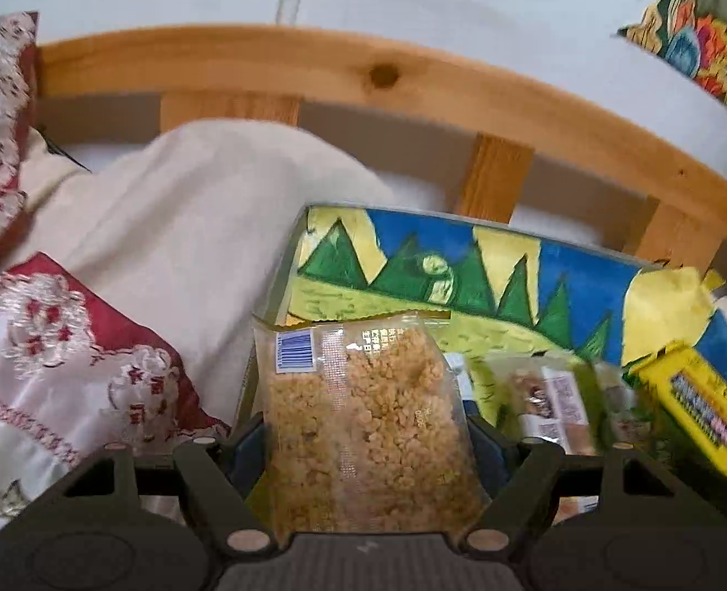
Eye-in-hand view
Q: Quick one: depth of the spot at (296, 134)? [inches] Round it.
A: Approximately 10 inches
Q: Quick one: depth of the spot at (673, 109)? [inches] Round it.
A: Approximately 12 inches
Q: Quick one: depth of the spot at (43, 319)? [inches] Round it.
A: Approximately 6 inches
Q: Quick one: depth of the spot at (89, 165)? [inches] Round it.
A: Approximately 12 inches
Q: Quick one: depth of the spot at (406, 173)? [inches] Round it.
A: Approximately 12 inches
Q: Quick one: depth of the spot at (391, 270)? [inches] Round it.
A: Approximately 11 inches
